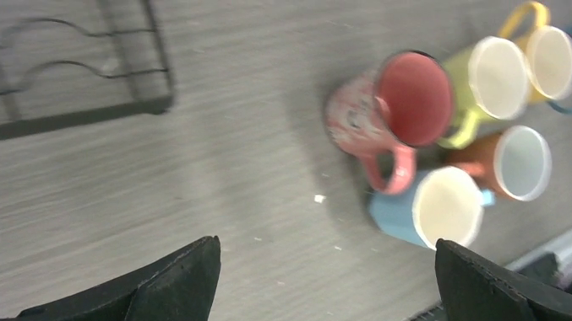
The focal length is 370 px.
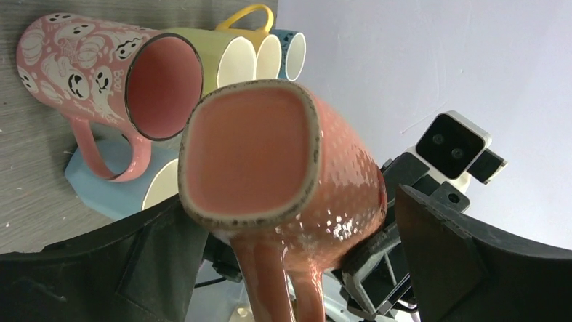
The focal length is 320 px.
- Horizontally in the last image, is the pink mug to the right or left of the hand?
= left
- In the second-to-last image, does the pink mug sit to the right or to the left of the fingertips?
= right
